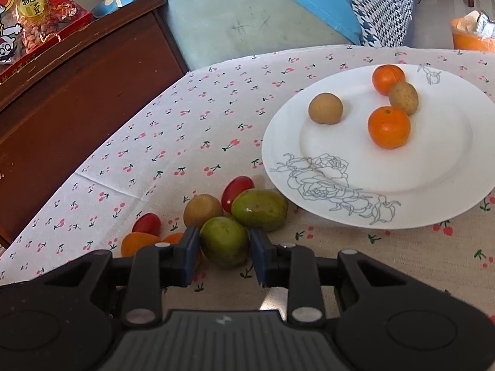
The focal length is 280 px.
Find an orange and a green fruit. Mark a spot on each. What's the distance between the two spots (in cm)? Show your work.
Orange: pixel (388, 122), depth: about 17.1 cm
Green fruit: pixel (259, 208), depth: about 17.0 cm
Offset in the image plane: about 10.9 cm
Depth offset = 17.1 - 17.0 = 0.1 cm
Distance = sqrt(offset in the image plane^2 + depth offset^2) = sqrt(10.9^2 + 0.1^2) = 10.9 cm
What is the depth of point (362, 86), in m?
0.25
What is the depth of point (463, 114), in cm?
16.1
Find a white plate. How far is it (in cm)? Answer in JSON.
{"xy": [331, 170], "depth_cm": 19.0}
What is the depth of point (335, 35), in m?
0.33
